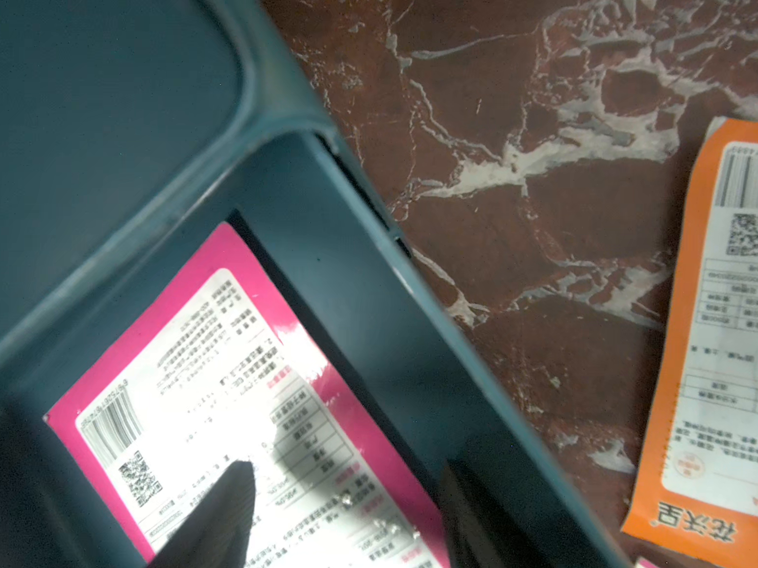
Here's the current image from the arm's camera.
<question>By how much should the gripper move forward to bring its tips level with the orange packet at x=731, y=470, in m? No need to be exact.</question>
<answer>0.03m</answer>
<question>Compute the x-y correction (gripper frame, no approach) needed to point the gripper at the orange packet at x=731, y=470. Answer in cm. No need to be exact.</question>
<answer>16cm right, 3cm down</answer>
